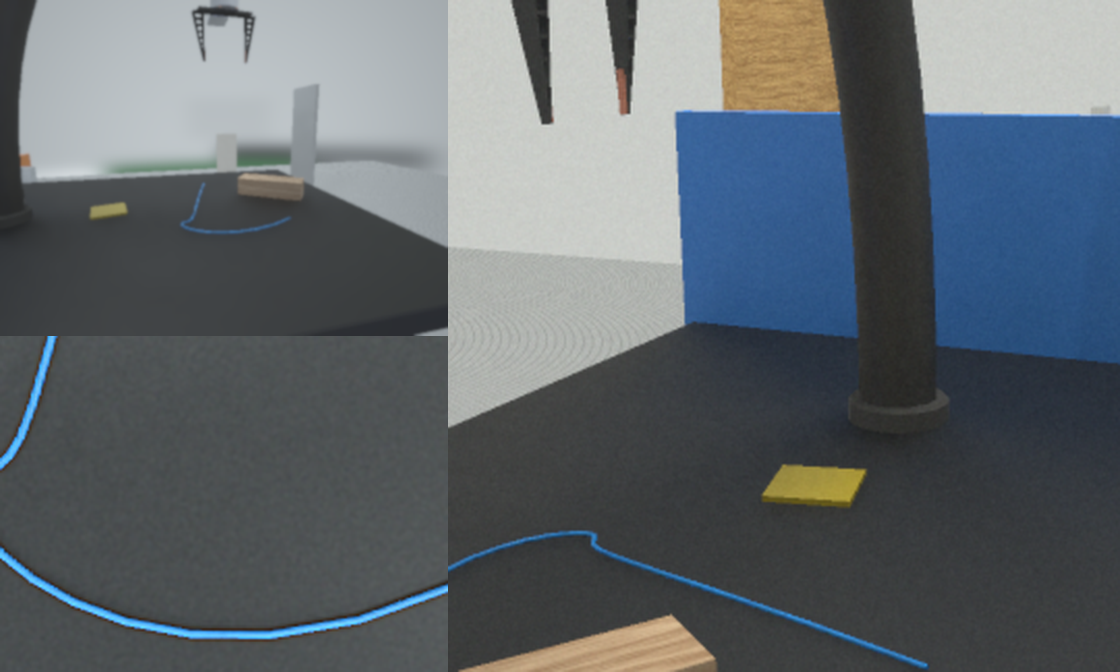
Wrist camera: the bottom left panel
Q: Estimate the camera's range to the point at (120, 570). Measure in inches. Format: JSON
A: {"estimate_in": 17.2}
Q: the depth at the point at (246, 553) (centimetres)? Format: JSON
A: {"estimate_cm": 43.3}
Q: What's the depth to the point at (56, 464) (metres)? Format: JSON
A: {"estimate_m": 0.422}
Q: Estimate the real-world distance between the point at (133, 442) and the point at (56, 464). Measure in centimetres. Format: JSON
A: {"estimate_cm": 3.1}
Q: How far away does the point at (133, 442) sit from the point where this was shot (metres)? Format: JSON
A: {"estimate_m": 0.418}
